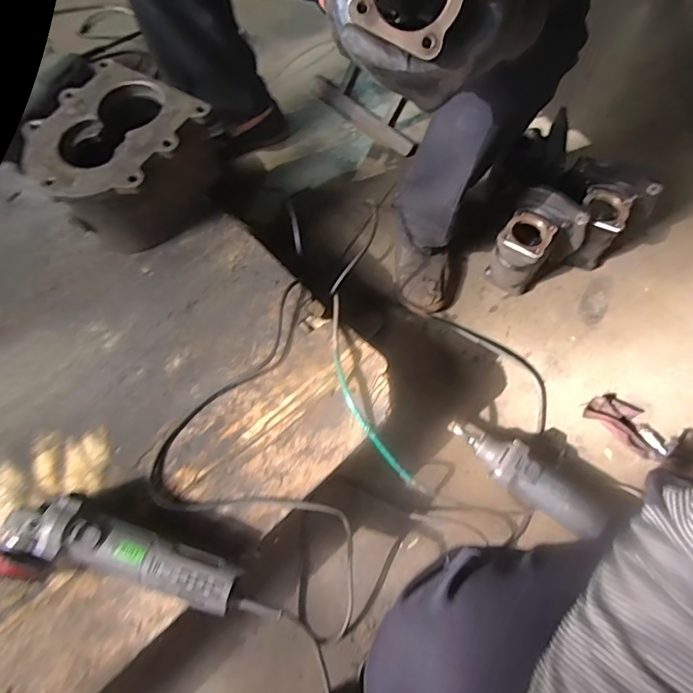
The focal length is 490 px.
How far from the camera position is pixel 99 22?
1.172 metres

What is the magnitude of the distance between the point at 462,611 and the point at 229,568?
13.09 inches

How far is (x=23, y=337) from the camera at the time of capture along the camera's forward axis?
27.45 inches

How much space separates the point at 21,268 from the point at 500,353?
2.535ft

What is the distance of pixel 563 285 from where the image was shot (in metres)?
0.879

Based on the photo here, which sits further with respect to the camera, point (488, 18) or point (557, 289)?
point (557, 289)

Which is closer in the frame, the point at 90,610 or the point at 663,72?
the point at 90,610

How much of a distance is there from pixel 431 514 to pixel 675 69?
3.603 ft

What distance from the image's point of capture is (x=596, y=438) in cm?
75.9

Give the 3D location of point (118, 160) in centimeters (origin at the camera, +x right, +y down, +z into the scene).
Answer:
(-30.3, -24.7, 65.2)

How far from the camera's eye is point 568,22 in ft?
1.565

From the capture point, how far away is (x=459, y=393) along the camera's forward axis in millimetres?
832

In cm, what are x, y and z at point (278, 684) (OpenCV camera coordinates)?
(-9.0, 44.6, 64.8)

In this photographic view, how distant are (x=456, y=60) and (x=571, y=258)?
23.84 inches

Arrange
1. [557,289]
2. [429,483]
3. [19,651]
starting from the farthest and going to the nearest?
[557,289]
[429,483]
[19,651]

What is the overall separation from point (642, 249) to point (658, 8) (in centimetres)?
66.5

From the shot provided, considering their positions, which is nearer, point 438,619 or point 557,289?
point 438,619

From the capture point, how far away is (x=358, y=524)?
712 mm

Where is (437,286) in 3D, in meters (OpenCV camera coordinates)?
(0.154, -0.102, 0.831)

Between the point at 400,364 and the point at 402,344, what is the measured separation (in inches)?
1.35

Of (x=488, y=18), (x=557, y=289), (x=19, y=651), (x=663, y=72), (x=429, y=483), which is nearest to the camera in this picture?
(x=488, y=18)

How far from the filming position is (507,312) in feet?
2.811

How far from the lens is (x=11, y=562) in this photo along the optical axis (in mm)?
520
